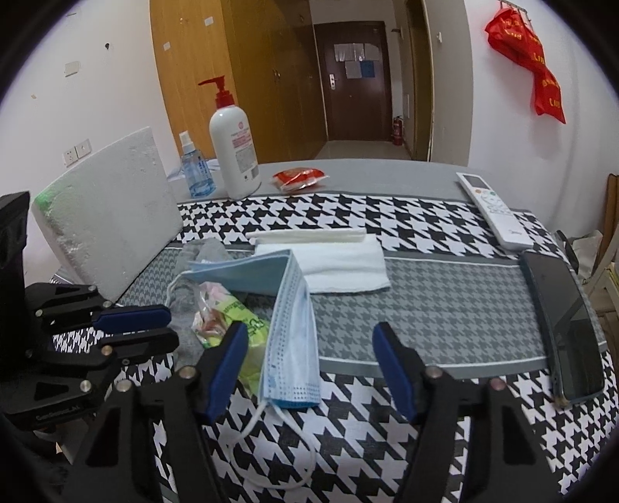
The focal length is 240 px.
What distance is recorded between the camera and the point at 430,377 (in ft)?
0.228

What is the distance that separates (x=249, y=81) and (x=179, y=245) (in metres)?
1.468

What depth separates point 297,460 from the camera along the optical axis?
0.098 meters

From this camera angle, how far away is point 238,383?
0.138 m

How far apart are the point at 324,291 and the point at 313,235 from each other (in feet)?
0.193

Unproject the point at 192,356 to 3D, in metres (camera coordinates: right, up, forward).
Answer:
(-0.083, -0.066, 0.143)

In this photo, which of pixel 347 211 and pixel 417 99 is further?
pixel 417 99

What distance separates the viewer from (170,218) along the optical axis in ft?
0.922

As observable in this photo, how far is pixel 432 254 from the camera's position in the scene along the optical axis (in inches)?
8.08

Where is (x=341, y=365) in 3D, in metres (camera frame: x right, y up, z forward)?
(0.020, -0.065, 0.142)

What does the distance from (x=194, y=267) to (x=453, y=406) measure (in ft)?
0.570

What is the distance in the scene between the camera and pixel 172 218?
0.285 meters

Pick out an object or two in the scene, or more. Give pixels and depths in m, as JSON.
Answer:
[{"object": "pump bottle", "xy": [234, 151], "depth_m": 0.301}]

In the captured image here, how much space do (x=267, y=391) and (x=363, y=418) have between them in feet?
0.193

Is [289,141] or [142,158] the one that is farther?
[289,141]

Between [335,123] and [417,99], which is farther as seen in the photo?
[335,123]

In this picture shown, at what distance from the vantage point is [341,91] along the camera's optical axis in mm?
2862

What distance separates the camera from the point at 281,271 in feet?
0.513
